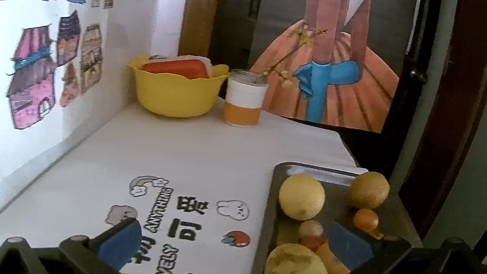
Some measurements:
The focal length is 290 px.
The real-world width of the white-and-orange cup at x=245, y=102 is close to 7.7 centimetres.
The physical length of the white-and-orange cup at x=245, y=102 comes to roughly 11.4 centimetres.
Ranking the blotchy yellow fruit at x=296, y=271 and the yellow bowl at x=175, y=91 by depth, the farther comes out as the yellow bowl.
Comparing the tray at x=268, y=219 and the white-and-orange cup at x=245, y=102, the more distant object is the white-and-orange cup.
